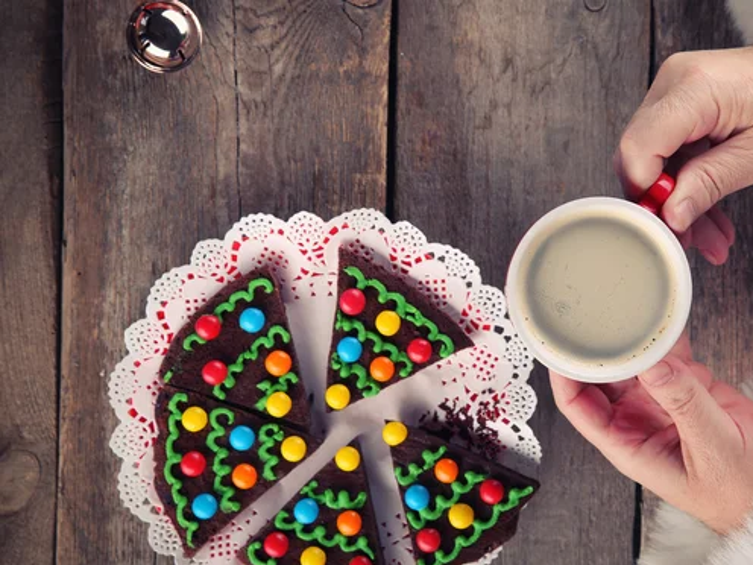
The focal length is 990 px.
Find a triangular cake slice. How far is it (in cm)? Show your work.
Pixel: (216, 460)
Edge pixels: (158, 492), (298, 430)
Apparent size = sqrt((298 - 158)**2 + (492 - 430)**2) = 153 px
True size ~ 8.6 cm
Depth = focal length * true size / apparent size = 990 * 8.6 / 153 = 55.6 cm
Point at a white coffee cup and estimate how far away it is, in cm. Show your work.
Pixel: (668, 266)
Edge pixels: (536, 357), (671, 181)
Apparent size = sqrt((671 - 536)**2 + (357 - 181)**2) = 222 px
True size ~ 10.2 cm
Depth = focal length * true size / apparent size = 990 * 10.2 / 222 = 45.5 cm
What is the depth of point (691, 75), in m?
0.489
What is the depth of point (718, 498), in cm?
50.0
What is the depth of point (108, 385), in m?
0.574
